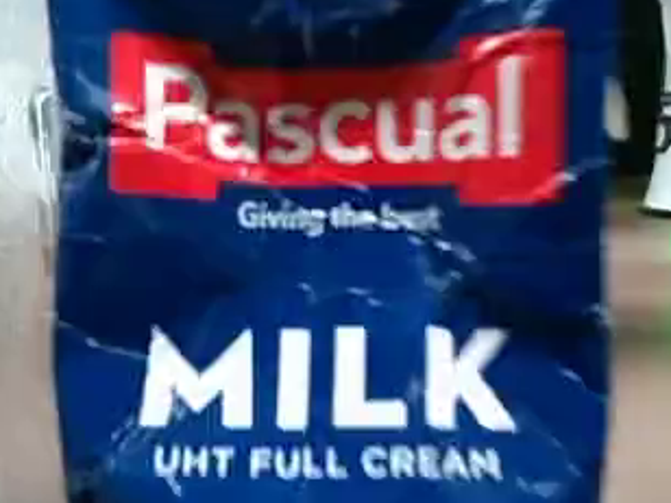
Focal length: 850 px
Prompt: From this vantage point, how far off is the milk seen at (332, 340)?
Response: approx. 8.9 cm

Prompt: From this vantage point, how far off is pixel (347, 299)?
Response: approx. 9.0 cm

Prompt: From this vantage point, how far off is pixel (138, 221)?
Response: approx. 9.2 cm

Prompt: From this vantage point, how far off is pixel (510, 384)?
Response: approx. 8.8 cm

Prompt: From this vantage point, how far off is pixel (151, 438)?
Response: approx. 8.9 cm

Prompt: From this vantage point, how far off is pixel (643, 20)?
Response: approx. 128.4 cm

